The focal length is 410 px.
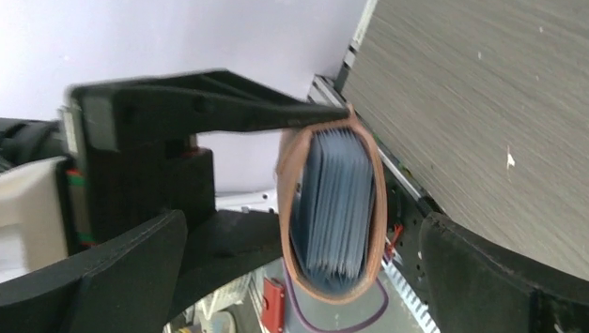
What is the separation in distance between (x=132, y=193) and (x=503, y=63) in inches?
15.19

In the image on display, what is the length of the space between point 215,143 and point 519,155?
526 millimetres

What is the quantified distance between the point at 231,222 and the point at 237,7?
48.6 centimetres

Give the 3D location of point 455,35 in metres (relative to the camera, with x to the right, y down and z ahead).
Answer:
(0.187, -0.153, 0.466)

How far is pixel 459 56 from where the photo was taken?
18.09 inches

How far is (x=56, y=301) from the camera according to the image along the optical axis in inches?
2.95

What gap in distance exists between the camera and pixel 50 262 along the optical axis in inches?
5.70

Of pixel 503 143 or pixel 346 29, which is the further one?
pixel 346 29

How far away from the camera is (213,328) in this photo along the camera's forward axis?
3568 millimetres

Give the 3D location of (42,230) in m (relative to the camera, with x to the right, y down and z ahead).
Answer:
(-0.087, 0.022, 0.142)

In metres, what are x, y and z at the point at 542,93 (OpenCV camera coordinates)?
(0.233, -0.069, 0.371)

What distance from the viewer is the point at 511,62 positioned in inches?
15.72

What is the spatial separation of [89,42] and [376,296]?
549mm

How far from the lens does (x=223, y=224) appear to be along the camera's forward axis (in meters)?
0.228

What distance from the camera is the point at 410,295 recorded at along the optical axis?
52.0 centimetres

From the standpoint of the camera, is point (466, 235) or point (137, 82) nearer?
point (466, 235)

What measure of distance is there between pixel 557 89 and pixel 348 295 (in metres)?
0.310

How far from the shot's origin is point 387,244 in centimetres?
55.1

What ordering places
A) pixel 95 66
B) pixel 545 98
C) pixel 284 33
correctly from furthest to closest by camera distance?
1. pixel 284 33
2. pixel 95 66
3. pixel 545 98

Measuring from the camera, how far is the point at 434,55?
494mm

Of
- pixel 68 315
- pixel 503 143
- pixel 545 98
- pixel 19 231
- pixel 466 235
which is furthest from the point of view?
pixel 503 143

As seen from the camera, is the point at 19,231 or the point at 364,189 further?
the point at 364,189

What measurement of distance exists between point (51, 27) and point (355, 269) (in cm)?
57.1
